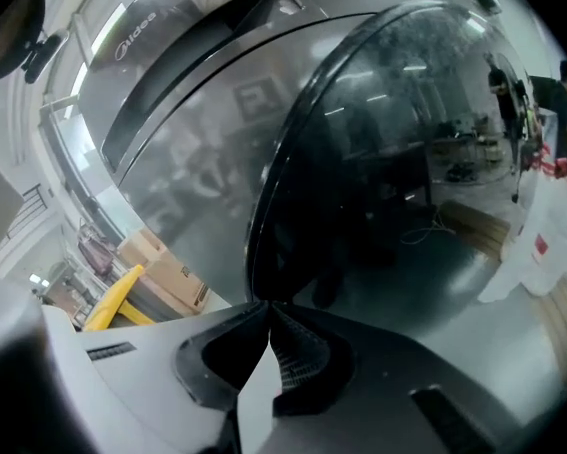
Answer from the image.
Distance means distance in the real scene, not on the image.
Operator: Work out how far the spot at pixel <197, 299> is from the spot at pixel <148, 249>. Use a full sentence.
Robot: The segment joining the spot at pixel <197, 299> and the spot at pixel <148, 249> has a length of 19.4 inches.
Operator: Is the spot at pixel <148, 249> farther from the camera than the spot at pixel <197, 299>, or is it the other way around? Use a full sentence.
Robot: In this photo, of the spot at pixel <148, 249> and the spot at pixel <197, 299>, the more distant one is the spot at pixel <197, 299>.
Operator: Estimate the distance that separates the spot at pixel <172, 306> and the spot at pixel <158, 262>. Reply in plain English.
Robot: Straight-line distance, the spot at pixel <172, 306> to the spot at pixel <158, 262>: 12.1 inches.
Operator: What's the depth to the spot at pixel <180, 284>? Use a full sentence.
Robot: From where the picture was taken, the spot at pixel <180, 284> is about 33.6 inches away.
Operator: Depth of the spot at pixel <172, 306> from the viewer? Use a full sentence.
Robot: The distance from the camera to the spot at pixel <172, 306> is 30.4 inches.
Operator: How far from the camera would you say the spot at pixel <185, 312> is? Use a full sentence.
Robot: The z-distance from the camera to the spot at pixel <185, 312> is 32.8 inches.
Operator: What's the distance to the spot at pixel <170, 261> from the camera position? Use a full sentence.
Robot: The camera's distance to the spot at pixel <170, 261> comes out to 32.8 inches.
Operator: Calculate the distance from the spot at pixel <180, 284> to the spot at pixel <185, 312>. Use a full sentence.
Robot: The Euclidean distance from the spot at pixel <180, 284> to the spot at pixel <185, 312> measures 8.0 inches.
